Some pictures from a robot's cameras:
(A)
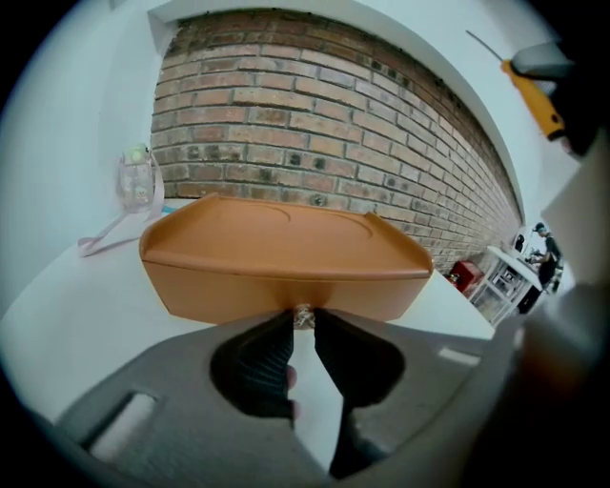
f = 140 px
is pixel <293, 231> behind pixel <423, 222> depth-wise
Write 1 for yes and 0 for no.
0
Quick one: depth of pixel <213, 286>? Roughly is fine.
About 3 in.
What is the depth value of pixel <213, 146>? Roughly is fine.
It's about 14 in away.
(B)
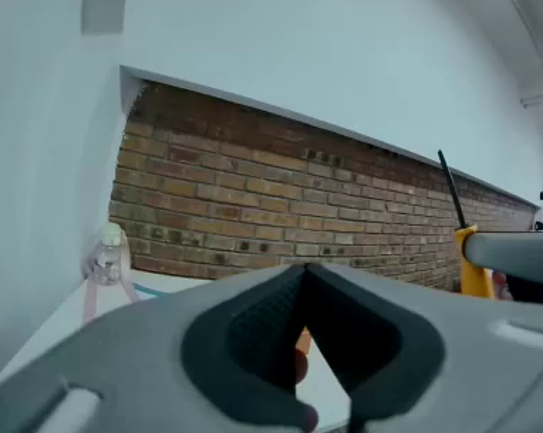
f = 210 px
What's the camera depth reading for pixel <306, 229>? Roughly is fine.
The depth is 36 in.
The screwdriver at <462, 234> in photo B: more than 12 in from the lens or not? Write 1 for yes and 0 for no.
0
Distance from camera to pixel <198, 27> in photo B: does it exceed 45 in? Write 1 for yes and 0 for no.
0
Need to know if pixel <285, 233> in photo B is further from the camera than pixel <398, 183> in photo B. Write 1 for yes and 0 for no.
0
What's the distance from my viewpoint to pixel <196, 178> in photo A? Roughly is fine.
It's 15 in away.
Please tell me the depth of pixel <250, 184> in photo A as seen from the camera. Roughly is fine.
Close to 17 in.
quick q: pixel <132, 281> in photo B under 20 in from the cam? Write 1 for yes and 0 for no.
0
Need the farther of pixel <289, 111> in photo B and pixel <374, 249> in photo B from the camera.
That's pixel <374, 249> in photo B.
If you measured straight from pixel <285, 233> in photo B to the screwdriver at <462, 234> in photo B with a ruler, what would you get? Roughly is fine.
My estimate is 30 in.
